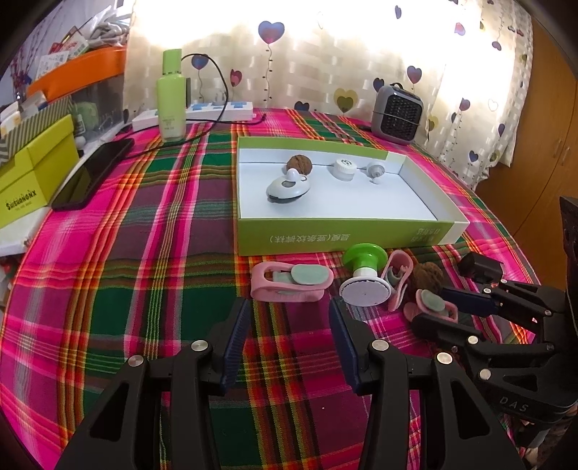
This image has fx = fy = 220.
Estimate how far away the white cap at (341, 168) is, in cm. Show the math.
True span ~ 2.8 cm
Opposite edges: (332, 164), (354, 174)
Apparent span = sqrt((354 - 332)**2 + (174 - 164)**2) = 24 px
Distance from the camera = focal length * true span / apparent span = 220 * 2.8 / 24 = 25.7 cm
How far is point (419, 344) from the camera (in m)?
0.13
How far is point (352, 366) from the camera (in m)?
0.07
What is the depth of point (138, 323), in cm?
11.2
